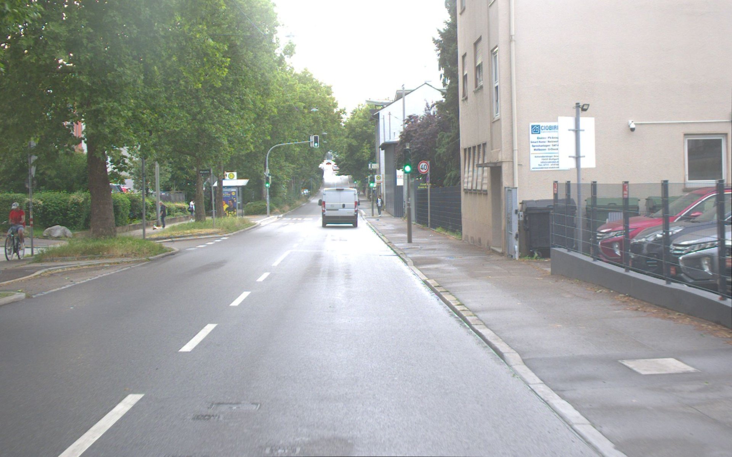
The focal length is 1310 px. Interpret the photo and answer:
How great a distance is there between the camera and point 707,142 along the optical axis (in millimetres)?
35766

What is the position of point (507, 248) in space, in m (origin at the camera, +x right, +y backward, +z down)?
(3.87, -35.09, 0.65)

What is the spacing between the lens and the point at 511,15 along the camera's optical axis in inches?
1297

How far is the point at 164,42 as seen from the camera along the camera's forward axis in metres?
37.4

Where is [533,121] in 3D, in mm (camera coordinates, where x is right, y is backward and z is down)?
(4306, -33017, -2572)

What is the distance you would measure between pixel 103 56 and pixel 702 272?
20.2 meters

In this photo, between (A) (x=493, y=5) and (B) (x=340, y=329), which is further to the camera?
(A) (x=493, y=5)

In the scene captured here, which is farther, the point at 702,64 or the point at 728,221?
the point at 702,64

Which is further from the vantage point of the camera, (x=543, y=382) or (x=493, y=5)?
(x=493, y=5)

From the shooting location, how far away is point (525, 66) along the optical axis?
32.9 m

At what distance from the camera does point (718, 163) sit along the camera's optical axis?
35.7m

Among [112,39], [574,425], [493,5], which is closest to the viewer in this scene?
[574,425]

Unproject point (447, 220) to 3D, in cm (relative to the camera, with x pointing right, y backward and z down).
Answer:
(375, -5866, -15)

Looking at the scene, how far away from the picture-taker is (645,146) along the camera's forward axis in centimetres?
3309

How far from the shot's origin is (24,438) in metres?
8.64

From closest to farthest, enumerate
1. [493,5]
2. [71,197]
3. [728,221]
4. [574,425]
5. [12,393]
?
1. [574,425]
2. [12,393]
3. [728,221]
4. [493,5]
5. [71,197]

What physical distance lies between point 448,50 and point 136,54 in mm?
16071

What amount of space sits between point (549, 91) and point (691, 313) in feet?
58.6

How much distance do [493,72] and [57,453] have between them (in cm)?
3208

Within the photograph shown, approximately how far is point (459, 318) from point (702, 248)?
12.4ft

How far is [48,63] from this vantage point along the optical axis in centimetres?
3169

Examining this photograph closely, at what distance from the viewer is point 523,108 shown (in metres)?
33.0

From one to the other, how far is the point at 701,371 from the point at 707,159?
2534cm
